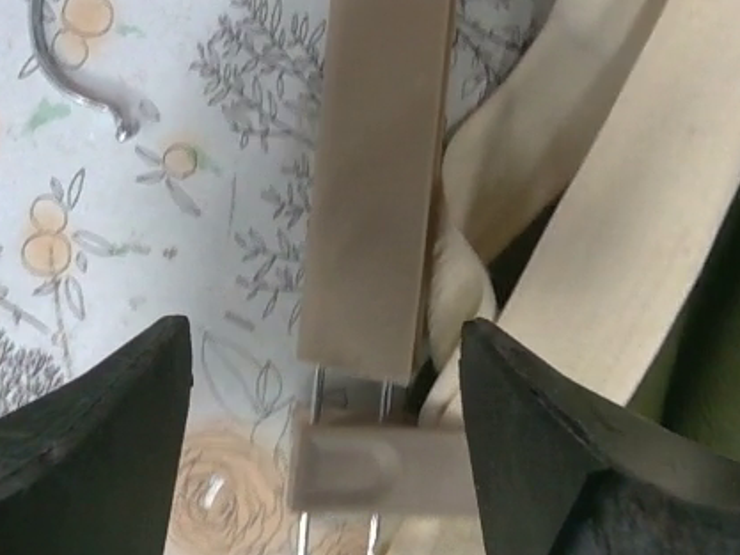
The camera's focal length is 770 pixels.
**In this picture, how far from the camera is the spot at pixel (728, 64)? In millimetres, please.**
approximately 145mm

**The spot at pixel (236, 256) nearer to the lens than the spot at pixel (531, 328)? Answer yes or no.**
no

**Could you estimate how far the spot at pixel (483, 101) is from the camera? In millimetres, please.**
approximately 185mm

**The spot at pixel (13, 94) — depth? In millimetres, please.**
approximately 186mm

